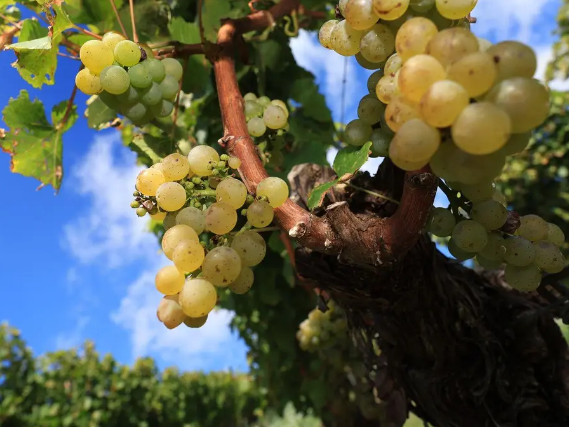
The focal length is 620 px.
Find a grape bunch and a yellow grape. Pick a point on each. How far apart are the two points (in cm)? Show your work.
Grape bunch: pixel (204, 229), depth ≈ 26.7 cm
Yellow grape: pixel (480, 129), depth ≈ 17.4 cm
Difference across the image ≈ 9.6 cm
Depth difference = 26.7 - 17.4 = 9.3 cm
Straight-line distance = √(difference across the image² + depth difference²) = √(9.6² + 9.3²) = 13.4 cm
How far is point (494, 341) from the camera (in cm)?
34.1
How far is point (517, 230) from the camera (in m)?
0.28
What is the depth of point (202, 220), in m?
0.27
